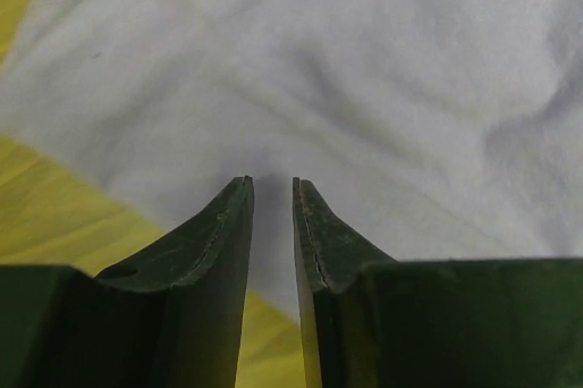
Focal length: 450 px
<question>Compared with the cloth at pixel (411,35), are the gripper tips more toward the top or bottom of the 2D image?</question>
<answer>bottom</answer>
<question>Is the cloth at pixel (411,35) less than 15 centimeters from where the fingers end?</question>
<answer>yes</answer>
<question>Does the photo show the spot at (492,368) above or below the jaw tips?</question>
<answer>below</answer>
